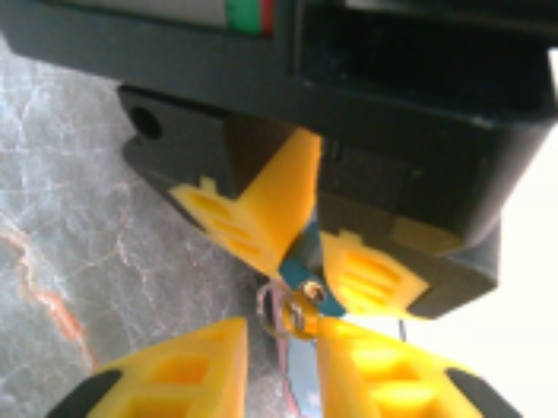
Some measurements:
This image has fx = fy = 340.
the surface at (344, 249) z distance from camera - 52 mm
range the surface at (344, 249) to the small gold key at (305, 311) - 59 mm
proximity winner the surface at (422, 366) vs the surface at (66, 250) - the surface at (422, 366)
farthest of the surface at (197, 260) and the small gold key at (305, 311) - the surface at (197, 260)
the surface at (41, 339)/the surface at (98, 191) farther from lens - the surface at (98, 191)
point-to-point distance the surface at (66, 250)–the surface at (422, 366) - 123 mm
